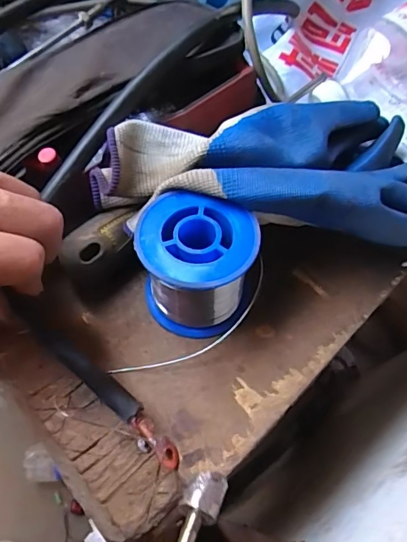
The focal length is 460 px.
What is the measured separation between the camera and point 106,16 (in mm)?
363

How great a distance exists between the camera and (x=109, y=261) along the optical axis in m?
0.27

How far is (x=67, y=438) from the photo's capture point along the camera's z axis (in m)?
0.25

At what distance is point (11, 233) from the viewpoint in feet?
0.67

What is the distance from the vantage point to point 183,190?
0.25 m

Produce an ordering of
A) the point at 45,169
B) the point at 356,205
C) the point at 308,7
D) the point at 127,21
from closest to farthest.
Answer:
1. the point at 356,205
2. the point at 45,169
3. the point at 127,21
4. the point at 308,7

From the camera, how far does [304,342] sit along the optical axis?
0.884 feet

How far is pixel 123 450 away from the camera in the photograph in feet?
0.83

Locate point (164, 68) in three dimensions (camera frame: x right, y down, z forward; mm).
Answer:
(-24, -127, 281)

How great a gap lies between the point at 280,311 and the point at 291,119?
0.12 metres

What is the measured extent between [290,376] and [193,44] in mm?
214

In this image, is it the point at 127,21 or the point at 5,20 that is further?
the point at 127,21

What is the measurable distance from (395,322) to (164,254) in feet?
2.64

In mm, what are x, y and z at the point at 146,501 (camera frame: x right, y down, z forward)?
(-30, 119, 239)

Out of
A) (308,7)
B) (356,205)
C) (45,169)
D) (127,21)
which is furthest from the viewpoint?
(308,7)

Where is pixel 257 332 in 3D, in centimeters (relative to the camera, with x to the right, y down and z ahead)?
(3.2, 3.7, 27.3)

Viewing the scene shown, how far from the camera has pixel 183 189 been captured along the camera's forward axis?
0.25 metres

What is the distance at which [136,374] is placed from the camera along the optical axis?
0.853 feet

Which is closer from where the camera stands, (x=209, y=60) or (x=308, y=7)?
(x=209, y=60)

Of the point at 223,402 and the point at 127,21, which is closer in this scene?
the point at 223,402

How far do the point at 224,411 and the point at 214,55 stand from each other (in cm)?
22.3

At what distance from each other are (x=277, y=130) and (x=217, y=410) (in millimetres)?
166

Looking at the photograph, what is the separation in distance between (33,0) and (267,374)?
0.29 metres
